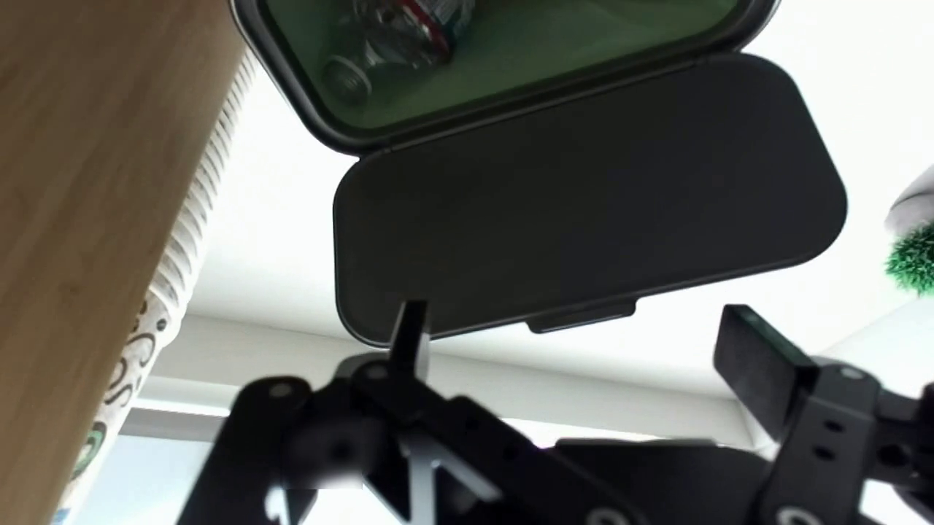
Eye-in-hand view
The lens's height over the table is 46.4 cm.
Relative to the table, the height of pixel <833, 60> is 0.0 cm.
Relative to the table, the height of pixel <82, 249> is 35.4 cm.
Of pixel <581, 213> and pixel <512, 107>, pixel <581, 213> is higher.
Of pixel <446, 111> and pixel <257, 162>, pixel <446, 111> is higher.
